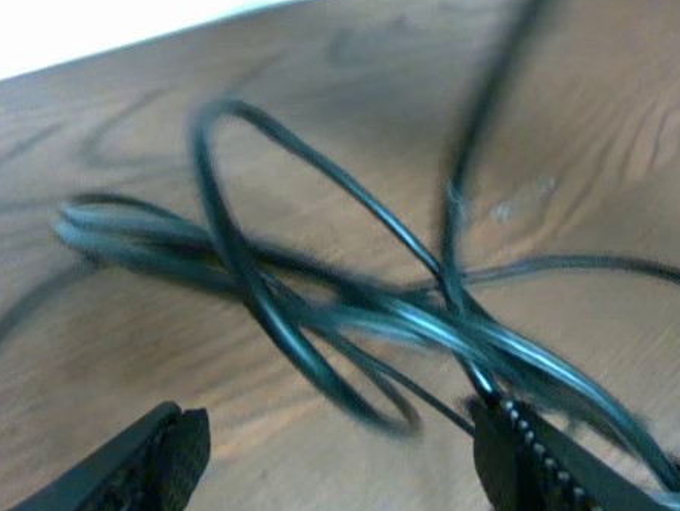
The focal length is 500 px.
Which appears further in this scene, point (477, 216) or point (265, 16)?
point (265, 16)

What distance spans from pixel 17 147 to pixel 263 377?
251 mm

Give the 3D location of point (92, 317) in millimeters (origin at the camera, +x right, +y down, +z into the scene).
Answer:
(-157, 39, 315)

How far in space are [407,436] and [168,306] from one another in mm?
176

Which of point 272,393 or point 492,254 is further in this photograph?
point 492,254

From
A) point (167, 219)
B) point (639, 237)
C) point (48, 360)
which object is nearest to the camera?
point (48, 360)

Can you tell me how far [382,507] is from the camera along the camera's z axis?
0.958ft

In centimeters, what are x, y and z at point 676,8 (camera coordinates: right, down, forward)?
(45.4, -33.3, 65.9)

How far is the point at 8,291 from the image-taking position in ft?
1.03

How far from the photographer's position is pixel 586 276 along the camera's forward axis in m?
0.41

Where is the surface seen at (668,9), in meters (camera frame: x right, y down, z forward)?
(0.439, -0.327, 0.652)

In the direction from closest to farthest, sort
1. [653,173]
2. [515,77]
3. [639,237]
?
[639,237] → [653,173] → [515,77]

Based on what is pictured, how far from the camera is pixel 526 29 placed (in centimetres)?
56.1

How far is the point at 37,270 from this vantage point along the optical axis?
324 millimetres

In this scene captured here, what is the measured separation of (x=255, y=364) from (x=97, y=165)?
194 mm

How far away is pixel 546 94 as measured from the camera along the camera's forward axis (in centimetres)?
51.3

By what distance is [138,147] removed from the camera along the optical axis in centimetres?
38.6

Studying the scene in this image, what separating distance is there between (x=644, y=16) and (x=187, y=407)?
71.0cm

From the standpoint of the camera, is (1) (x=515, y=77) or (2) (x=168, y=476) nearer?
(2) (x=168, y=476)

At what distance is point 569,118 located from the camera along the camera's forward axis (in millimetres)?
500

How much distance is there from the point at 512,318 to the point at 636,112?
0.32 meters

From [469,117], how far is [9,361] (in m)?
0.42

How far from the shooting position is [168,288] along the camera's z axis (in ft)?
1.10
